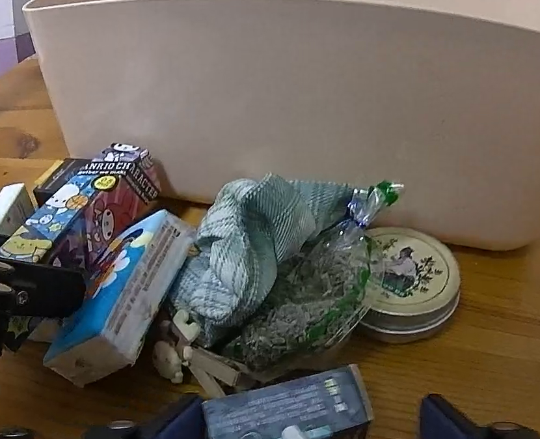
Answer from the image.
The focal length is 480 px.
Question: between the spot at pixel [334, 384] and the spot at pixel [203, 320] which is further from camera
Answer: The spot at pixel [203, 320]

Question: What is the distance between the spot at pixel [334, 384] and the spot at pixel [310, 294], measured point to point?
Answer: Approximately 3.4 centimeters

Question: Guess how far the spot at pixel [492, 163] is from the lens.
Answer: Approximately 18.4 centimeters

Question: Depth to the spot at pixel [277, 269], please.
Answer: Approximately 16.9 centimeters

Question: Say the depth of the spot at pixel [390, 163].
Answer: Approximately 19.9 centimeters

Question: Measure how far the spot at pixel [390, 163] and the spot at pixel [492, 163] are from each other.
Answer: Approximately 4.3 centimeters

